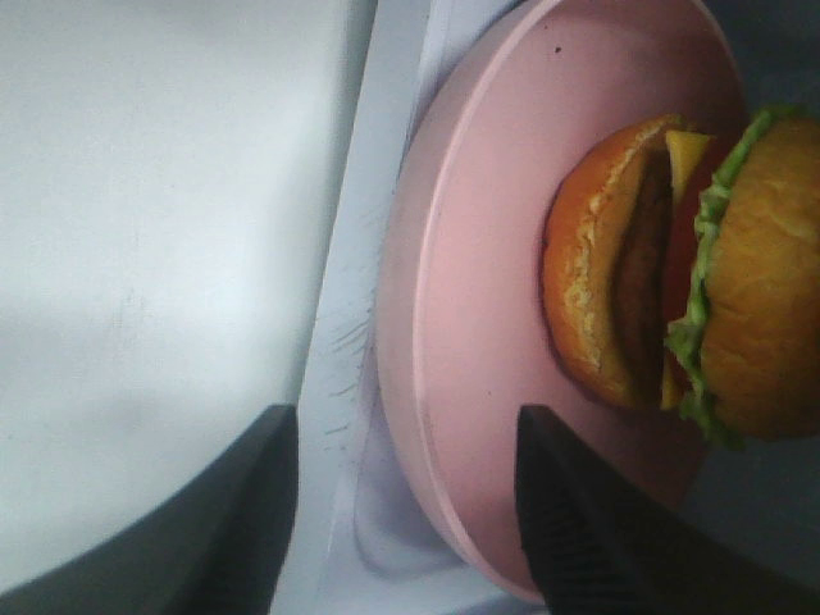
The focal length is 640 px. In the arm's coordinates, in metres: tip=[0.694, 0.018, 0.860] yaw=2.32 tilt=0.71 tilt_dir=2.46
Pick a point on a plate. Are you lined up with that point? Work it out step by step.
Plate: pixel (500, 191)
Going straight down, the gripper lands at: (173, 309)
Gap right in the picture ≈ 0.092 m
Gap up in the picture ≈ 0.034 m
Picture right, in the arm's axes = (cos(yaw), sin(yaw)) = (cos(2.32), sin(2.32)) = (-0.681, 0.732)
Picture up, in the arm's axes = (-sin(yaw), cos(yaw)) = (-0.732, -0.681)
Move = gap right · picture right + gap up · picture up = 0.092 · (-0.681, 0.732) + 0.034 · (-0.732, -0.681) = (-0.088, 0.044) m
Target = tip + move = (0.694, 0.018) + (-0.088, 0.044) = (0.606, 0.062) m
Distance to move = √((-0.088)² + 0.044²) = 0.098 m
Lined up (within 0.02 m)? 0.098 ≥ 0.02, so no
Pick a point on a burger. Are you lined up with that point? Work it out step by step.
Burger: pixel (679, 282)
Going straight down, the gripper lands at: (173, 309)
Gap right in the picture ≈ 0.123 m
Gap up in the picture ≈ 0.009 m
Picture right, in the arm's axes = (cos(yaw), sin(yaw)) = (cos(2.32), sin(2.32)) = (-0.681, 0.732)
Picture up, in the arm's axes = (-sin(yaw), cos(yaw)) = (-0.732, -0.681)
Move = gap right · picture right + gap up · picture up = 0.123 · (-0.681, 0.732) + 0.009 · (-0.732, -0.681) = (-0.090, 0.084) m
Target = tip + move = (0.694, 0.018) + (-0.090, 0.084) = (0.604, 0.102) m
Distance to move = √((-0.090)² + 0.084²) = 0.123 m
Lined up (within 0.02 m)? 0.123 ≥ 0.02, so no
